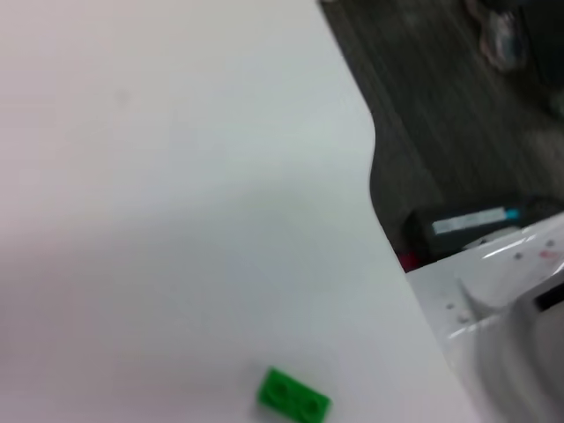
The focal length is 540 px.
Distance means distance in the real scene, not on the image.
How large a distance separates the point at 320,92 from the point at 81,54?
14.1 cm

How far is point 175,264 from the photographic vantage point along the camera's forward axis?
0.885 ft

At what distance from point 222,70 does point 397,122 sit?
1035 mm

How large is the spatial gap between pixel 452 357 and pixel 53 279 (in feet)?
2.051

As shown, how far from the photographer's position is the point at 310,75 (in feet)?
1.038

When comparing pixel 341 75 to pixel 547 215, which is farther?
pixel 547 215

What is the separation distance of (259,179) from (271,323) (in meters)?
0.078

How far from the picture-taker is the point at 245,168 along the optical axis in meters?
0.291

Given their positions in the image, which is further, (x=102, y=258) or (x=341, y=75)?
(x=341, y=75)

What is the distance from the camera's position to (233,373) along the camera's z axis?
251 mm

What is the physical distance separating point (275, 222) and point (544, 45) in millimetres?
1223

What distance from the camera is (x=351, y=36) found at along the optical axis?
54.46 inches

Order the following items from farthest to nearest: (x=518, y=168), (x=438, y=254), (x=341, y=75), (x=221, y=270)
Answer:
(x=518, y=168) > (x=438, y=254) > (x=341, y=75) > (x=221, y=270)

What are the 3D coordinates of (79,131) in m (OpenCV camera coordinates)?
(-0.108, -0.046, 0.296)

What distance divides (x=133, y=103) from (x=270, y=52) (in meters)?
0.086

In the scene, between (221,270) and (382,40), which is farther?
(382,40)

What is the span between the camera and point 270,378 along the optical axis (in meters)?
0.240

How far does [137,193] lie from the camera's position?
28.4 centimetres

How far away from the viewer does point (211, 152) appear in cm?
29.4

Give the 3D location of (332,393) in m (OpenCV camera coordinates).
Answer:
(0.026, 0.082, 0.248)

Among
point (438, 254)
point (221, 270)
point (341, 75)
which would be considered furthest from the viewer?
point (438, 254)

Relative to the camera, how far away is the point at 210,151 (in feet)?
0.967

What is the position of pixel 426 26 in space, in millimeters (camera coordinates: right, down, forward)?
(388, -486, 1397)
